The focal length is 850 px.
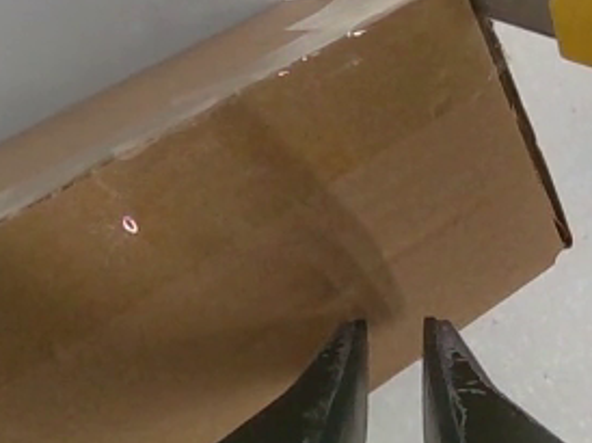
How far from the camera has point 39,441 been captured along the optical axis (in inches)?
5.40

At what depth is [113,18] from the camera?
0.23 metres

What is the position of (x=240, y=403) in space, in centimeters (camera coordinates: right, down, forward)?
(-0.9, 3.2, 14.9)

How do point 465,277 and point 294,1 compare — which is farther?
point 294,1

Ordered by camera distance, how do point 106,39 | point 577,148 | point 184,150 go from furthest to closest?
point 577,148, point 106,39, point 184,150

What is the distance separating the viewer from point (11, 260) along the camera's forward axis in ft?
0.44

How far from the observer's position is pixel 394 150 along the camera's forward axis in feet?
0.49

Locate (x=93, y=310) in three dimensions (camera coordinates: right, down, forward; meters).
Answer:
(-0.032, 0.014, 0.139)

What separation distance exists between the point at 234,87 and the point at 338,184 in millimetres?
24

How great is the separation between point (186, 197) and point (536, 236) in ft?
0.23

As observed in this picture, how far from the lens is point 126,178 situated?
138 millimetres

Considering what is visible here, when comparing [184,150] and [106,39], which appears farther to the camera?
[106,39]

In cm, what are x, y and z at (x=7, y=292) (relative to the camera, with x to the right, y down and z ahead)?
(-4.4, 1.1, 13.4)

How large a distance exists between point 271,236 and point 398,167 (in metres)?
0.03

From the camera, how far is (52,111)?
228 mm

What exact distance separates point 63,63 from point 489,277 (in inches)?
5.03

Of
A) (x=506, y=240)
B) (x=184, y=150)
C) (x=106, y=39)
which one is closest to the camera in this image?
(x=184, y=150)

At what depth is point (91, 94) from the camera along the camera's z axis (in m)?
0.23

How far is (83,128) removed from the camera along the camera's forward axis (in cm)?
18.3

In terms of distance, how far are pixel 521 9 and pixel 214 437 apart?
91 mm

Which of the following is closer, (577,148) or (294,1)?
(294,1)

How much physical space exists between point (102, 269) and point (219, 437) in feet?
0.12

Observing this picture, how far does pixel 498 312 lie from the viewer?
0.949 feet
